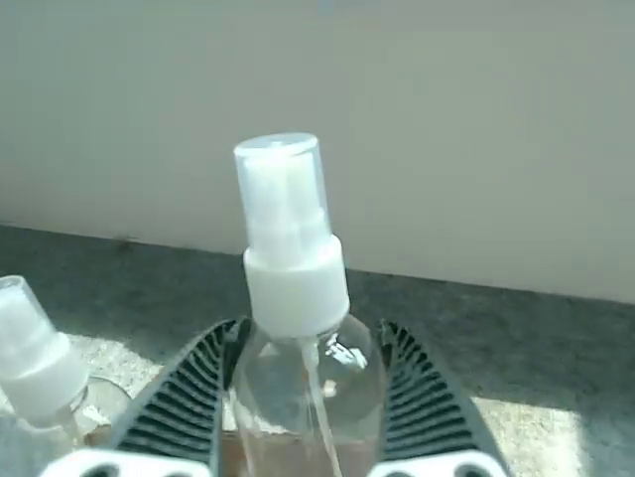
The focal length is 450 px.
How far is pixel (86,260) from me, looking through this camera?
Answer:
About 15 inches from the camera.
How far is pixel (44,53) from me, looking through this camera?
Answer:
About 12 inches from the camera.
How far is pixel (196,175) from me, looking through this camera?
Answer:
About 13 inches from the camera.
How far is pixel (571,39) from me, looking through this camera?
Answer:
About 9 inches from the camera.
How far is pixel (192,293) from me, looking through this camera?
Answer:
About 13 inches from the camera.
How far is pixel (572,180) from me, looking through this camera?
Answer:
About 11 inches from the camera.
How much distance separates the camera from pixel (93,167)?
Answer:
Depth: 14 inches.
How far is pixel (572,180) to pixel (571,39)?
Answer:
Roughly 3 inches.
